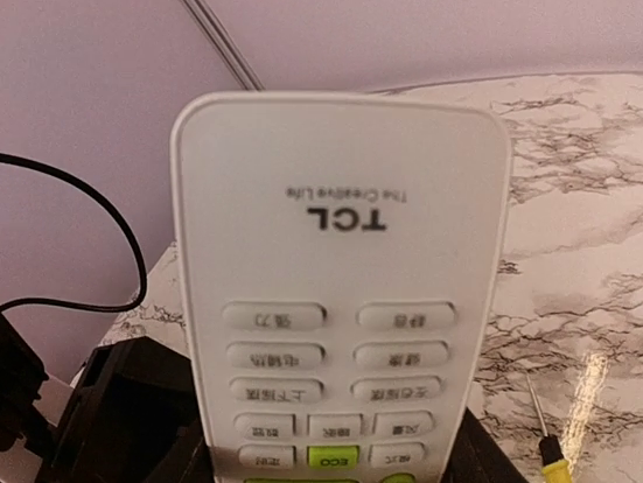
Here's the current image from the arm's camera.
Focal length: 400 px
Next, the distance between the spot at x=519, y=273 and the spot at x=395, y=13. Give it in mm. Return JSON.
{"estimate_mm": 445}
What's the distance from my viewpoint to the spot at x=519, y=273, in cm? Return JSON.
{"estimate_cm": 31.3}
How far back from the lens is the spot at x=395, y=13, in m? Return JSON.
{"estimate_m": 0.543}
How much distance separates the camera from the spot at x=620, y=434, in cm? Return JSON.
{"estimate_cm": 19.2}
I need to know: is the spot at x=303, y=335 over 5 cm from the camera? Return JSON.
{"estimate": true}
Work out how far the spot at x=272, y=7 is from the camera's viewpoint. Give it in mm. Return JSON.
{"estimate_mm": 644}
